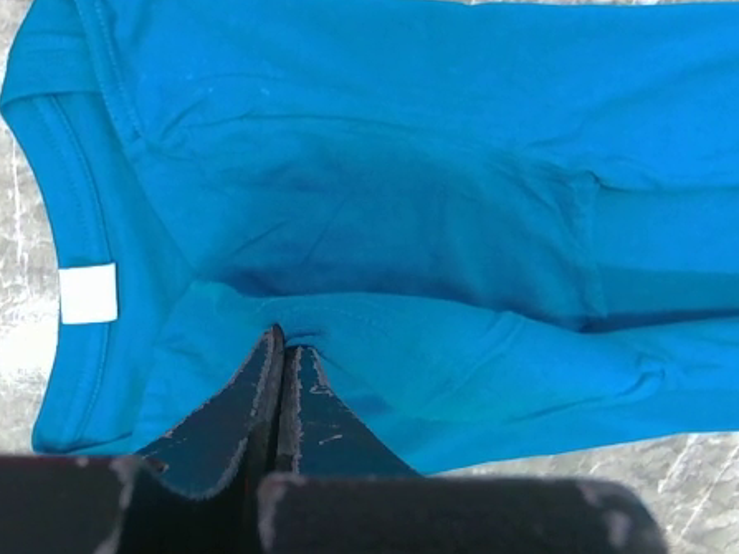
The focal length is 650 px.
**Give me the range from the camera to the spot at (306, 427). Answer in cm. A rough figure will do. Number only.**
9

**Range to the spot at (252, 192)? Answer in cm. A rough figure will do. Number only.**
28

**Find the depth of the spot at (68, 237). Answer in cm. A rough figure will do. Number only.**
27

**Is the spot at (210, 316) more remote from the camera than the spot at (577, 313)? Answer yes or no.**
no

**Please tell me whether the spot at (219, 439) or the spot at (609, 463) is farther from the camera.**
spot at (609, 463)

